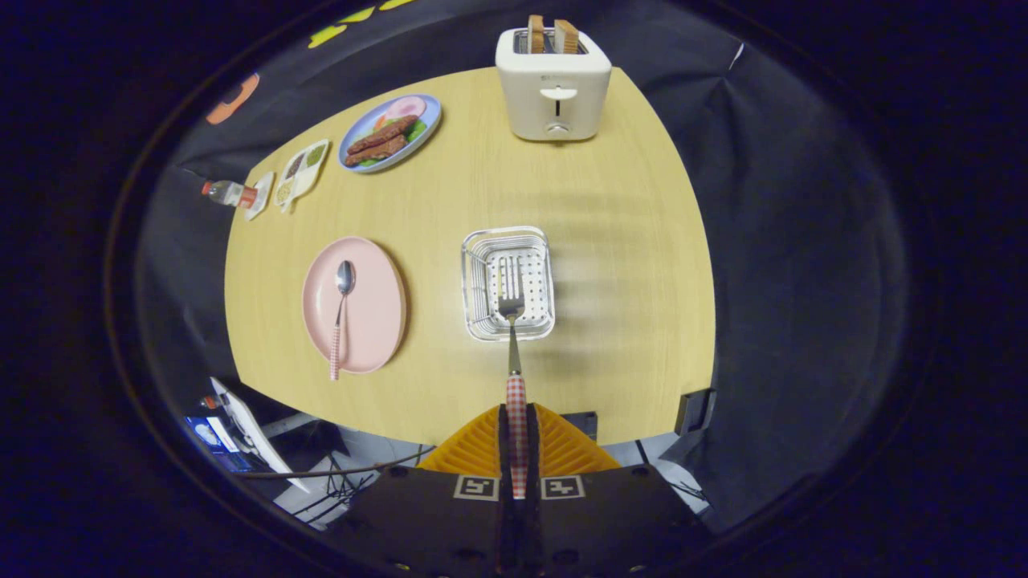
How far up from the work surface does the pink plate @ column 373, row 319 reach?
2.6 centimeters

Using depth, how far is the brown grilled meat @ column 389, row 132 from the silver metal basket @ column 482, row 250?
29.8 centimeters

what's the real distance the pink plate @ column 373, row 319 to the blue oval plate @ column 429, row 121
37.0 centimeters

